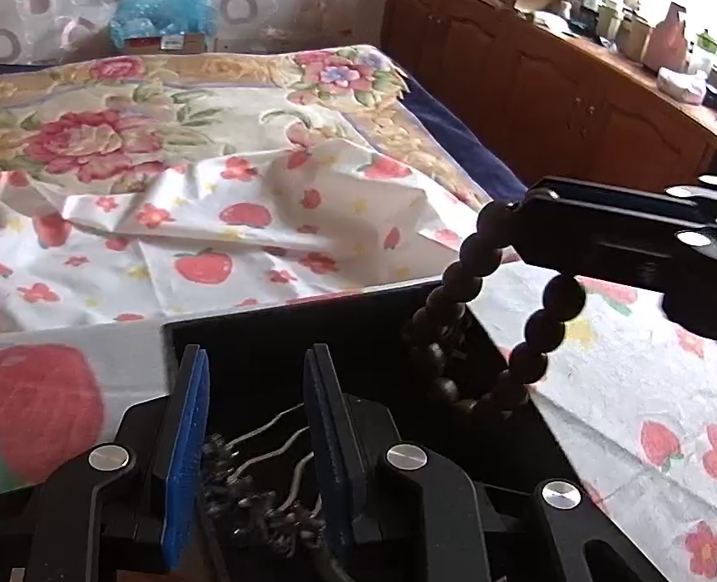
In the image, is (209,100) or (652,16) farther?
(652,16)

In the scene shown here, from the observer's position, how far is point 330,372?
11.1 cm

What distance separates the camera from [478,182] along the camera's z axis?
1.006 meters

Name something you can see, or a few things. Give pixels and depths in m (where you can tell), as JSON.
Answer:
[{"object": "blue jeweled hair comb", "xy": [279, 528], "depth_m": 0.176}, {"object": "wooden cabinet", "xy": [549, 82], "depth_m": 1.412}, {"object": "black jewelry tray", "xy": [292, 332], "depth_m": 0.202}, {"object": "bracelet", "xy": [474, 332]}]

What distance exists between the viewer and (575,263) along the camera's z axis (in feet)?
0.407

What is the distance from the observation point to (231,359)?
19.5 cm

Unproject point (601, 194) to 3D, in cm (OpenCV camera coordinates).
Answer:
(7.0, -2.5, 13.2)

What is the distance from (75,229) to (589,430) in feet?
2.227

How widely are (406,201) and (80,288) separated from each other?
452 mm

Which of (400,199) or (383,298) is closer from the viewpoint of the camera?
(383,298)

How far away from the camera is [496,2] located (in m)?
1.500

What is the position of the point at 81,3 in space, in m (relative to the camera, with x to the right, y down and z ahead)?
(-0.967, -1.033, 1.428)

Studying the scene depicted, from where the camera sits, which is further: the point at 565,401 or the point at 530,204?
the point at 565,401

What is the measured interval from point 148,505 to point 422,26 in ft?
6.921

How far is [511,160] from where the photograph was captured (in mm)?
1632

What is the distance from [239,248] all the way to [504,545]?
2.170 ft

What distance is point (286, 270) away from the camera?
0.675 meters

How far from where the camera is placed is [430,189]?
2.371 feet
